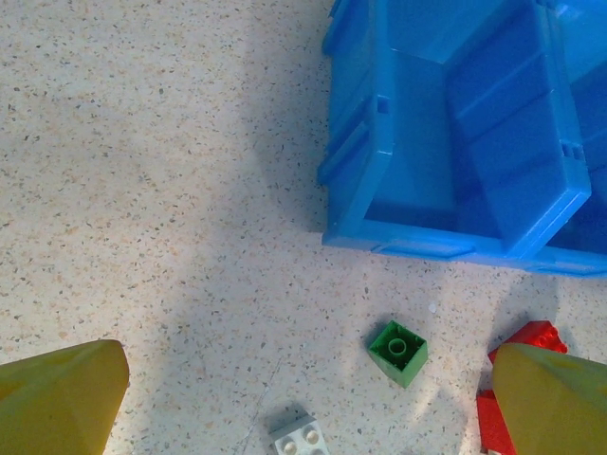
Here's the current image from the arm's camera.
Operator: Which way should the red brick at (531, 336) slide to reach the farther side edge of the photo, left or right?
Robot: left
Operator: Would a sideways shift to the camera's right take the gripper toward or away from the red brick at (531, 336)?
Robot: toward
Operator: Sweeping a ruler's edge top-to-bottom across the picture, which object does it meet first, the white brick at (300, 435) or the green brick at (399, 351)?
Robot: the green brick
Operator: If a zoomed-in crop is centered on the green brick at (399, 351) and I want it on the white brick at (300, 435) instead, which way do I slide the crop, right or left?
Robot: left
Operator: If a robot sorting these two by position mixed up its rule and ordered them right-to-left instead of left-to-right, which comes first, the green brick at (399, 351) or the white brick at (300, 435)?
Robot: the green brick
